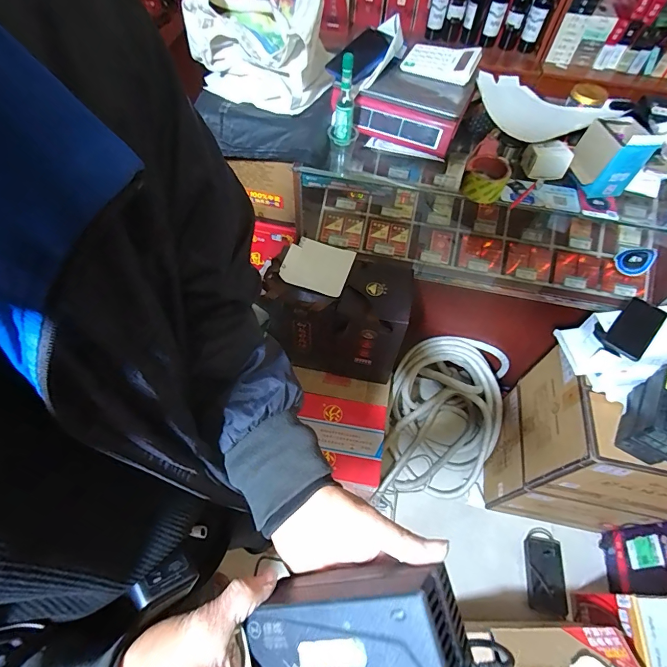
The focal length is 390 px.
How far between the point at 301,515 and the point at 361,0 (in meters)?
2.20

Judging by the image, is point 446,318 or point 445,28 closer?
point 446,318

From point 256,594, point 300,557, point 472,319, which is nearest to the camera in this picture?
point 256,594

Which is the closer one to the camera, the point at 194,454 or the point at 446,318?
the point at 194,454

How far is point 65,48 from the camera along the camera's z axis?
0.551 feet

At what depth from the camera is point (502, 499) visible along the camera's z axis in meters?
1.19

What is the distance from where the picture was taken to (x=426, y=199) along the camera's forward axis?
1075 millimetres

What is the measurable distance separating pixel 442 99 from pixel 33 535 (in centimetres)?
101.1

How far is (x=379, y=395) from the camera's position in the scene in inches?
48.20

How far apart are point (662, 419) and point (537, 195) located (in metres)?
0.51

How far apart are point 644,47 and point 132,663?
8.002ft

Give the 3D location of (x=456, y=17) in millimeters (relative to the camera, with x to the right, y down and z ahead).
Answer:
(536, -1372, 1688)

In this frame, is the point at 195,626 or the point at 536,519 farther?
the point at 536,519

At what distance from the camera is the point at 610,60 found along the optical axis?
1.68 m

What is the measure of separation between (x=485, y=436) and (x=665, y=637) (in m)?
0.61

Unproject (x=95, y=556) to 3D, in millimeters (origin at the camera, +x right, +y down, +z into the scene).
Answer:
(-157, 147, 256)

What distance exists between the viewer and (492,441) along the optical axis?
1.32 metres

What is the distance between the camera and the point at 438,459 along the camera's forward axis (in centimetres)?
138.5

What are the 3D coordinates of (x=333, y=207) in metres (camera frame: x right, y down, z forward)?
(-0.001, -0.353, 1.090)

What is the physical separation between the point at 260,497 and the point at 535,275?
975 millimetres

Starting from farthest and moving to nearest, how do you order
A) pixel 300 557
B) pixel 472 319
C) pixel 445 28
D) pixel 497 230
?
pixel 445 28, pixel 472 319, pixel 497 230, pixel 300 557

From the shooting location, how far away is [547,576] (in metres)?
1.19

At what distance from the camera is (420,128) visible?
87.5cm
